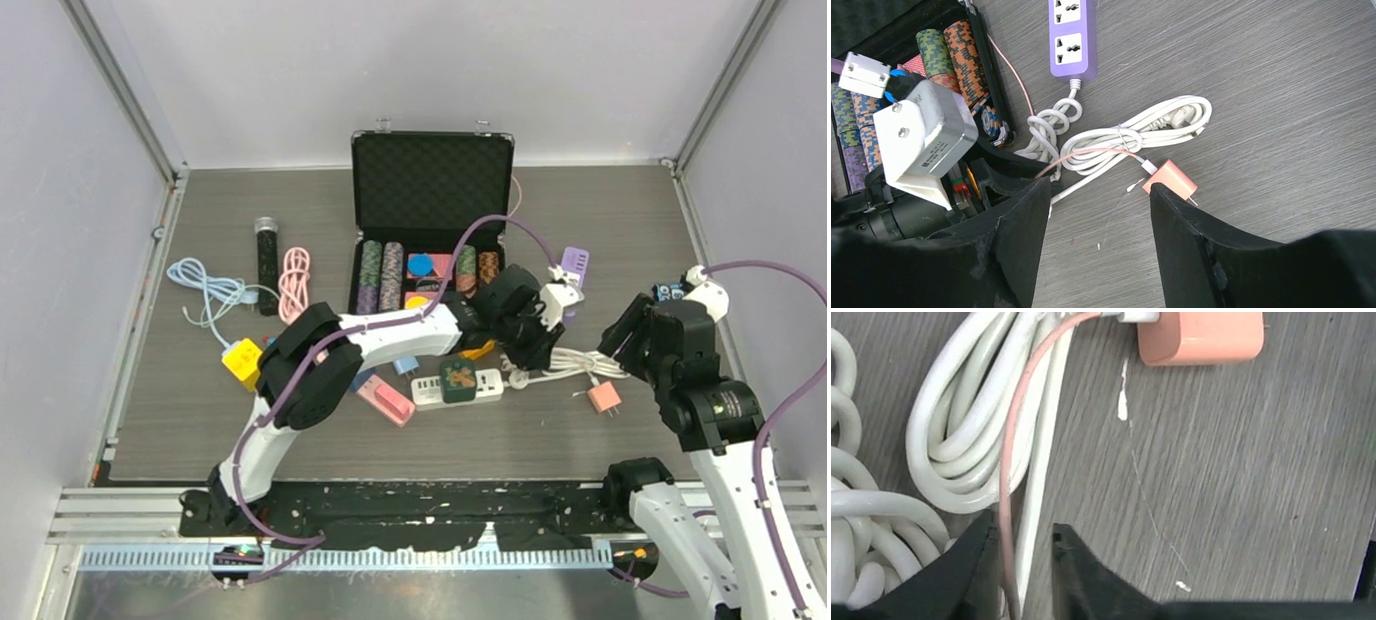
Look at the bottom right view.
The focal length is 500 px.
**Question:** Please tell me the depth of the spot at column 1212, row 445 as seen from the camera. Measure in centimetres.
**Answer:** 23.4 cm

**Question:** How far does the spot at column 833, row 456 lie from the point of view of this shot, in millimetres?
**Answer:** 136 mm

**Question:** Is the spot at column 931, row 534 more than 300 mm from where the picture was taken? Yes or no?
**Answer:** No

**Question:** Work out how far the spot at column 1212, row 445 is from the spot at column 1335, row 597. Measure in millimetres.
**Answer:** 104 mm

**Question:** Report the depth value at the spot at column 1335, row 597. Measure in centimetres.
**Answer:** 26.5 cm

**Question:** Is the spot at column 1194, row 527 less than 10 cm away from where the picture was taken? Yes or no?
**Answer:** No

